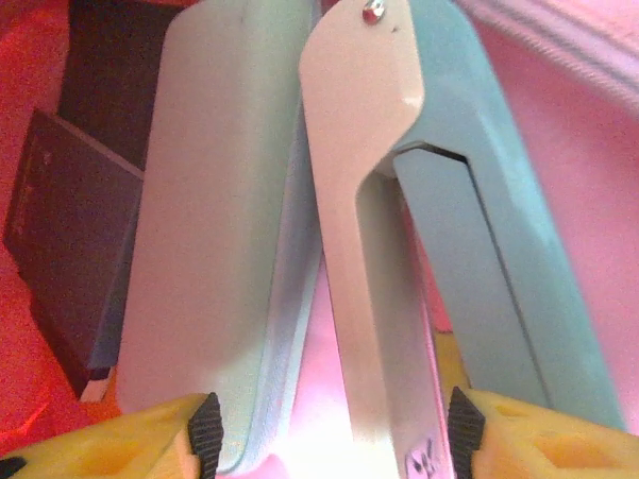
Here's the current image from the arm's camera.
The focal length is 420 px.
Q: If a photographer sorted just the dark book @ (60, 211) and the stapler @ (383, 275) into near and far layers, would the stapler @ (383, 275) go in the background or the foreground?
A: the foreground
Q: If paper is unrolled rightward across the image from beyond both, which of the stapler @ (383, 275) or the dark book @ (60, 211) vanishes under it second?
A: the stapler
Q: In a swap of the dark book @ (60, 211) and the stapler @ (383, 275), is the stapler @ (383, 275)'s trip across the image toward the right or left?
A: left
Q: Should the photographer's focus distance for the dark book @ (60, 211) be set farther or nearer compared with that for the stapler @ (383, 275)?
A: farther
